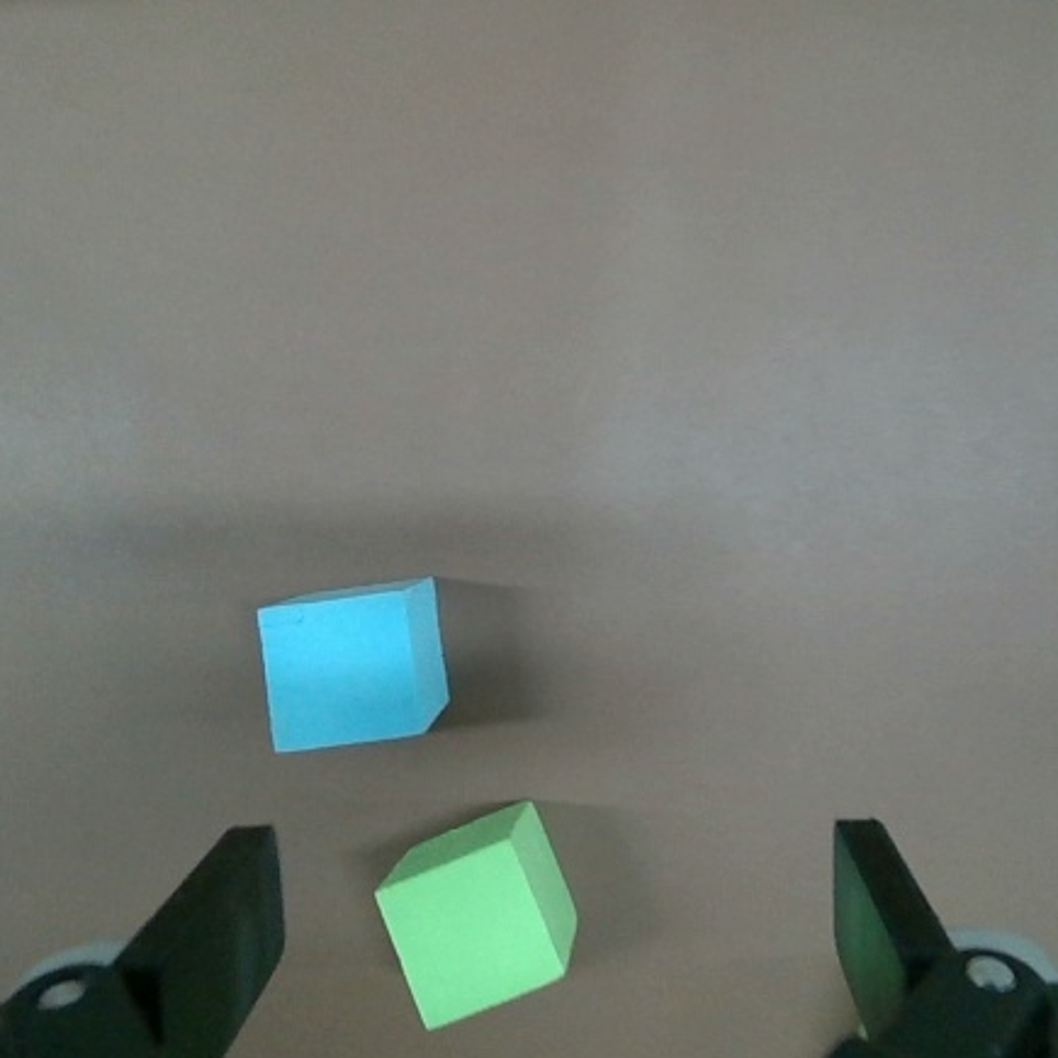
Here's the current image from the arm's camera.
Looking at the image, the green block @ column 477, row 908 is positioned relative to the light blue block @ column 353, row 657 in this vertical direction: down.
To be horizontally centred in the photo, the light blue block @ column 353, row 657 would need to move right.
